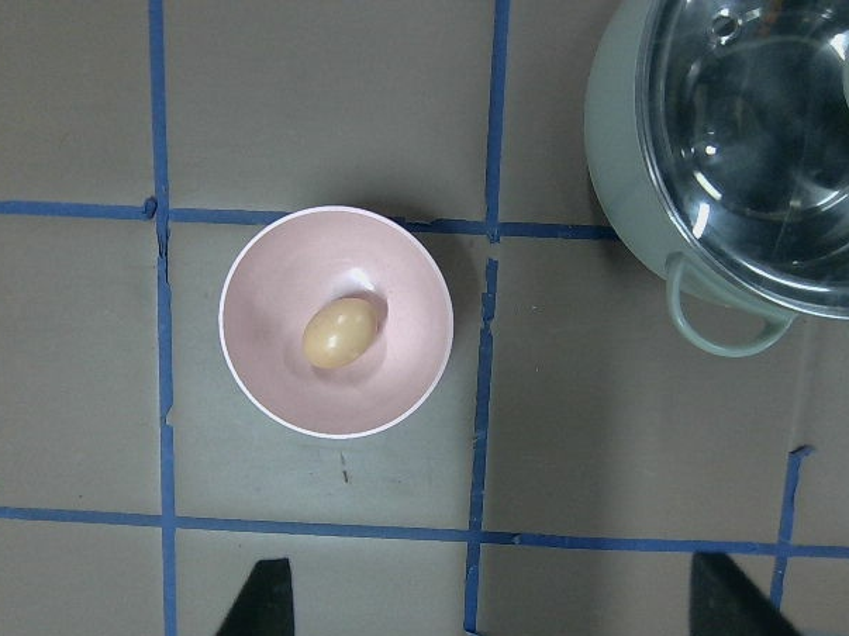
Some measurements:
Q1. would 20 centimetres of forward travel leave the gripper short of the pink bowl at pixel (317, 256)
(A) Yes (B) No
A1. (A) Yes

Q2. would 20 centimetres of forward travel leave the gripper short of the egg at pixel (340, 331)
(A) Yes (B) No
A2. (A) Yes

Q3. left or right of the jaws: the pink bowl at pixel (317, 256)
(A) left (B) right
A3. (A) left

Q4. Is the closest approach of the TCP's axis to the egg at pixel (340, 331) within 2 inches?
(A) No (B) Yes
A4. (A) No

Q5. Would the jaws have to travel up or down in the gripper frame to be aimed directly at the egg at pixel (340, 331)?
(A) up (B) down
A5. (A) up

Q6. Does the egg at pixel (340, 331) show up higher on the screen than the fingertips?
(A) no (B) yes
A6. (B) yes

